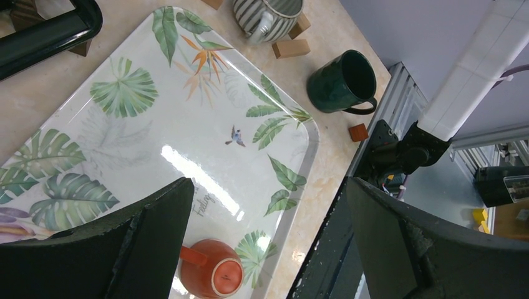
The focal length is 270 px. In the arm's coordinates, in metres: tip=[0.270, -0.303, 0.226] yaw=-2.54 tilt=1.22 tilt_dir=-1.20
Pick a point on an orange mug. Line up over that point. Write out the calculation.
Orange mug: at (212, 272)
Spot straight below the gripper: (176, 206)
Gap right in the picture ≈ 0.029 m
Gap up in the picture ≈ -0.067 m
Picture right, in the arm's axes = (cos(yaw), sin(yaw)) = (cos(-2.54), sin(-2.54)) = (-0.824, -0.566)
Picture up, in the arm's axes = (-sin(yaw), cos(yaw)) = (0.566, -0.824)
Move = gap right · picture right + gap up · picture up = 0.029 · (-0.824, -0.566) + (-0.067) · (0.566, -0.824) = (-0.062, 0.039) m
Target = tip + move = (0.270, -0.303) + (-0.062, 0.039) = (0.208, -0.264) m
Length of the move = √((-0.062)² + 0.039²) = 0.073 m
Lined up before moving (within 0.02 m)? 0.073 ≥ 0.02, so no
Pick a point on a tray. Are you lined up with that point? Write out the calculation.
Tray: at (177, 112)
Spot straight below the gripper: (176, 206)
Gap right in the picture ≈ -0.011 m
Gap up in the picture ≈ 0.115 m
Picture right, in the arm's axes = (cos(yaw), sin(yaw)) = (cos(-2.54), sin(-2.54)) = (-0.824, -0.566)
Picture up, in the arm's axes = (-sin(yaw), cos(yaw)) = (0.566, -0.824)
Move = gap right · picture right + gap up · picture up = -0.011 · (-0.824, -0.566) + 0.115 · (0.566, -0.824) = (0.074, -0.089) m
Target = tip + move = (0.270, -0.303) + (0.074, -0.089) = (0.344, -0.392) m
Length of the move = √(0.074² + (-0.089)²) = 0.116 m
Lined up (within 0.02 m)? 0.116 ≥ 0.02, so no
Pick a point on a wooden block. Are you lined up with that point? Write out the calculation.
Wooden block: at (287, 48)
Spot straight below the gripper: (176, 206)
Gap right in the picture ≈ 0.157 m
Gap up in the picture ≈ 0.272 m
Picture right, in the arm's axes = (cos(yaw), sin(yaw)) = (cos(-2.54), sin(-2.54)) = (-0.824, -0.566)
Picture up, in the arm's axes = (-sin(yaw), cos(yaw)) = (0.566, -0.824)
Move = gap right · picture right + gap up · picture up = 0.157 · (-0.824, -0.566) + 0.272 · (0.566, -0.824) = (0.025, -0.313) m
Target = tip + move = (0.270, -0.303) + (0.025, -0.313) = (0.295, -0.616) m
Length of the move = √(0.025² + (-0.313)²) = 0.314 m
Lined up (within 0.02 m)? 0.314 ≥ 0.02, so no
